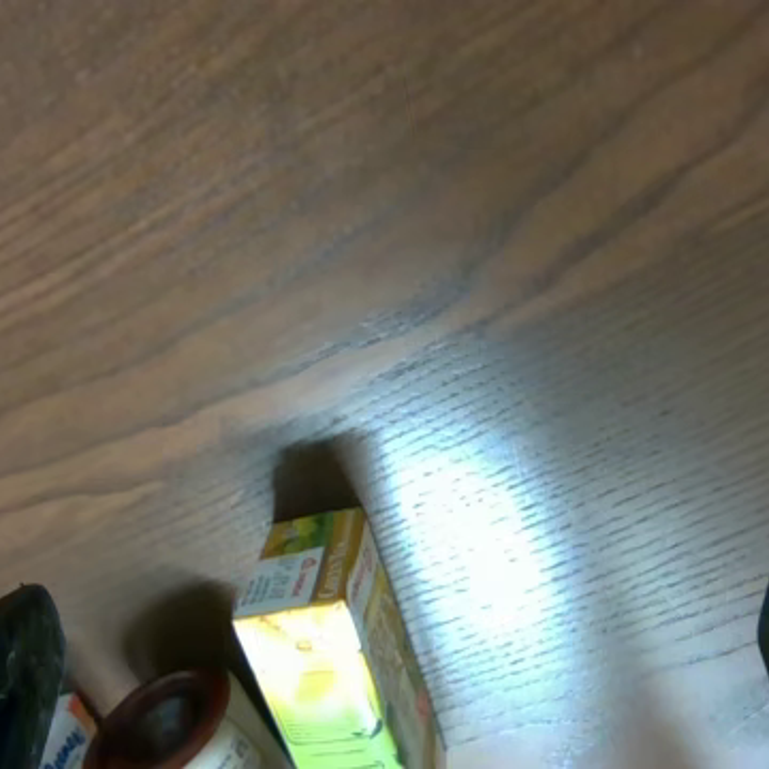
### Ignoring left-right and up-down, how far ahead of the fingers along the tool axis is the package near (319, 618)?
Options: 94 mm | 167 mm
94 mm

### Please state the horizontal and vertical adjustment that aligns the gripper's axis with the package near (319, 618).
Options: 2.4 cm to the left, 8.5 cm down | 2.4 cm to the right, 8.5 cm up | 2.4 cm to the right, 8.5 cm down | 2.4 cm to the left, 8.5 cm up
2.4 cm to the left, 8.5 cm down

